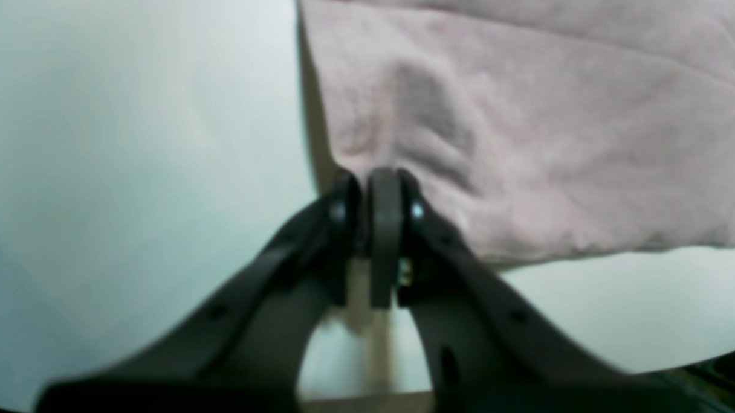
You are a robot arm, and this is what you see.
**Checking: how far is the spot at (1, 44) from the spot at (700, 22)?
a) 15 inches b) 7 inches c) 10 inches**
c)

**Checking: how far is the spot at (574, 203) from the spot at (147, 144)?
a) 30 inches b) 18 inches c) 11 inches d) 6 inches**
d)

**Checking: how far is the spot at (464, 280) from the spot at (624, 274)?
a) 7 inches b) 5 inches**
b)

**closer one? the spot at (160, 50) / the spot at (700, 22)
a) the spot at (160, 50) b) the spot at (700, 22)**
a)

